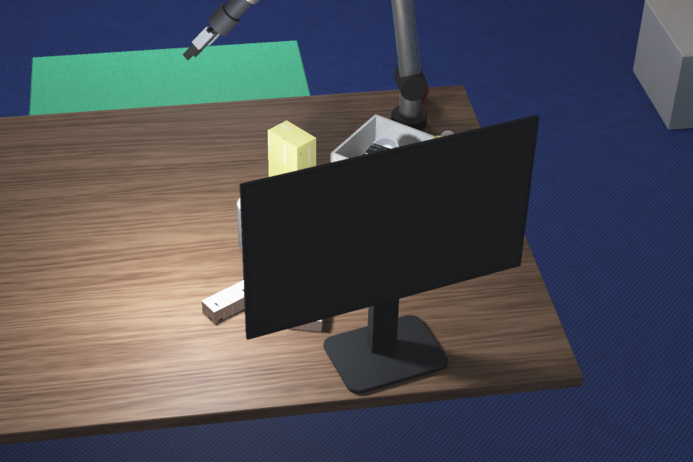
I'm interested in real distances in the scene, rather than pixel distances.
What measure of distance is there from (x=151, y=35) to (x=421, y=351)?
2.91 meters

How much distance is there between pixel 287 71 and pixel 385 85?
71.8 cm

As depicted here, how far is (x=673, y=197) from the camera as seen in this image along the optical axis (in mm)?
4514

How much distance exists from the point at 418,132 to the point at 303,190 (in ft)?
2.96

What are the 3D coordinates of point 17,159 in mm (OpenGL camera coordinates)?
(-795, 172, -3245)

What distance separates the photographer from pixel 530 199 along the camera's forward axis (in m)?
4.49

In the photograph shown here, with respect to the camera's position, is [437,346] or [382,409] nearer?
[437,346]

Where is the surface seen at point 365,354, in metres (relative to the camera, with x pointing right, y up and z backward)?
(0.039, -0.251, -2.720)

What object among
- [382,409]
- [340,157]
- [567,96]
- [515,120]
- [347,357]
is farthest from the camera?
[567,96]

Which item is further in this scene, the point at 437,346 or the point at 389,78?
the point at 389,78

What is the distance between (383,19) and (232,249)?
103.22 inches

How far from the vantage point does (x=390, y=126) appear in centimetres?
327.4

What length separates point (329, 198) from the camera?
241.8cm

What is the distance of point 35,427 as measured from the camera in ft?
8.41

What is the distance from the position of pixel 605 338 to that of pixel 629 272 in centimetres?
32.5

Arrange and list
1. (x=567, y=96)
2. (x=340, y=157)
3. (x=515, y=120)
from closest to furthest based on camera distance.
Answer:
(x=515, y=120) < (x=340, y=157) < (x=567, y=96)

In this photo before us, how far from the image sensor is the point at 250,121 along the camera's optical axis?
3.39 metres

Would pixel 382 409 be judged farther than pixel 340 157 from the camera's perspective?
Yes

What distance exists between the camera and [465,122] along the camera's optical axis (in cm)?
340.4

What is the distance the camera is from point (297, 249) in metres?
2.46

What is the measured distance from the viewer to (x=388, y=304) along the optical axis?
2658 millimetres

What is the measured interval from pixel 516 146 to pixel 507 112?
2403 millimetres

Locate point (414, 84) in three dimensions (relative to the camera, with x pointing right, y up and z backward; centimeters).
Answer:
(16.6, 35.9, -327.5)
